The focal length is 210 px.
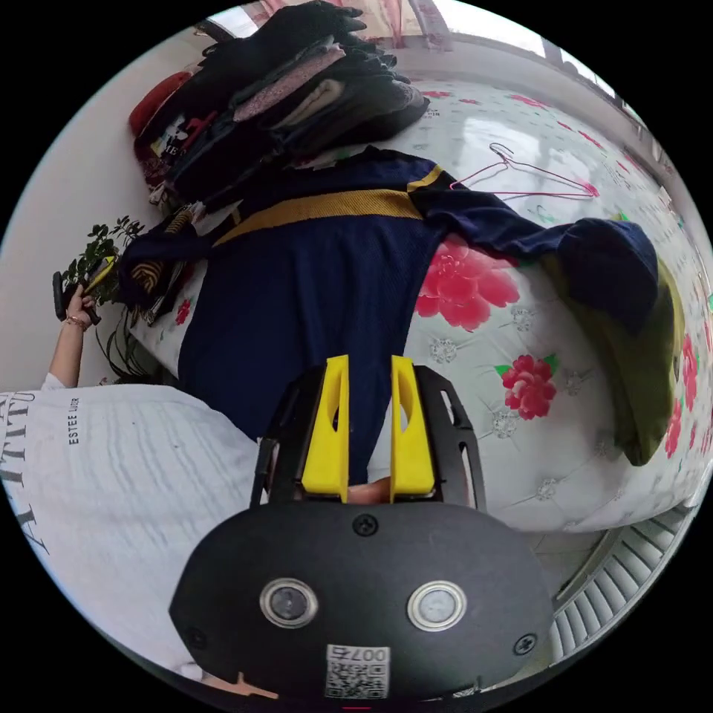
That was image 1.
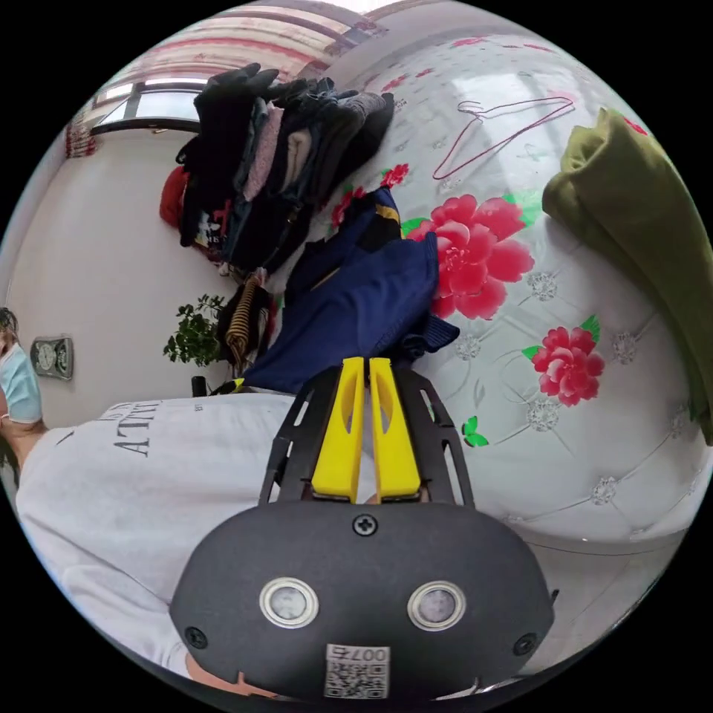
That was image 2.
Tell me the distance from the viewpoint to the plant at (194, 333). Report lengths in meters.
About 0.850 m.
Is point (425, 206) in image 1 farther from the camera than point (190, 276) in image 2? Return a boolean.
False
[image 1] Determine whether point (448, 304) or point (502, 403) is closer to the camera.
Point (502, 403).
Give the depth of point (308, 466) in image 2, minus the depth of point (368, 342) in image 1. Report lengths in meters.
-0.198 m.
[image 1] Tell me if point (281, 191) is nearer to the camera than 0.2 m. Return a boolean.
False
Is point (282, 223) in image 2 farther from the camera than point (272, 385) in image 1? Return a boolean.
True
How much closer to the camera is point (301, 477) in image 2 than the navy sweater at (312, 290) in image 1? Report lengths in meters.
0.235 m.
